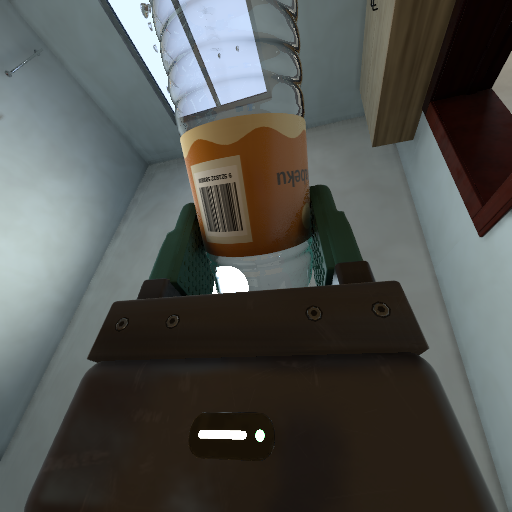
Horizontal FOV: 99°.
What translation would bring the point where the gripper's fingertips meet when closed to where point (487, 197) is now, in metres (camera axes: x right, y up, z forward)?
(1.092, 0.255, 0.897)

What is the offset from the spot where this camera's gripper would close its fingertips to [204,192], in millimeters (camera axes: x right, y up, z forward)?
(-23, 5, -38)

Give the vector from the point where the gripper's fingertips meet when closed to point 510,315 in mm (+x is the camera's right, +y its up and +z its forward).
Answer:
(1059, -269, 776)

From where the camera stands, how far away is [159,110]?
275.4 cm

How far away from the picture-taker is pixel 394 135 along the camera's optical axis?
5.760 feet

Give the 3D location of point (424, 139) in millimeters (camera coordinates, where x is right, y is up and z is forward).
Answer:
(1224, 846, 1579)

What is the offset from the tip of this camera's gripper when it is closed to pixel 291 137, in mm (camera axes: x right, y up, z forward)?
(13, 25, -44)

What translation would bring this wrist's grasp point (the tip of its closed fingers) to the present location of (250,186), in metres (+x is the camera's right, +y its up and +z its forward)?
(-0.003, 0.005, -0.046)

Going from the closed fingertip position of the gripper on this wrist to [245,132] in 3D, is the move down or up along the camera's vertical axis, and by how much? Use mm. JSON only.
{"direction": "up", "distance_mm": 23}

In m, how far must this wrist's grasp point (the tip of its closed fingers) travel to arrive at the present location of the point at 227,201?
0.044

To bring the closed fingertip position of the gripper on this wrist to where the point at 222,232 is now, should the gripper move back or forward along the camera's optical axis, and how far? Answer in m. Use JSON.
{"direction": "back", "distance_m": 0.037}

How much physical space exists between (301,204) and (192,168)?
0.049 m

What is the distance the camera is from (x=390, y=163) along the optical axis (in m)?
2.097

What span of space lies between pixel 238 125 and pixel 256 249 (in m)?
0.046

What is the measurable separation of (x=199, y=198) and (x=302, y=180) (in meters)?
0.046

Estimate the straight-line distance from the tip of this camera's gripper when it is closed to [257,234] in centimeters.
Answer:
4.2

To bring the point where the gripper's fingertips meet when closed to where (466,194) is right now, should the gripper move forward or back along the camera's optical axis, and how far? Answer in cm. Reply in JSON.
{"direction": "forward", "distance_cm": 98.9}

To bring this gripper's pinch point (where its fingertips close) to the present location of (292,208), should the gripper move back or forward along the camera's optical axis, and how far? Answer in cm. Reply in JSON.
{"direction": "back", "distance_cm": 3.7}

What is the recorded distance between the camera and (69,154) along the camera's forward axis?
8.010 feet

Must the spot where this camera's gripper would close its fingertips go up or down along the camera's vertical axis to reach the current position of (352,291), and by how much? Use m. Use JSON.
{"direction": "down", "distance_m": 0.032}
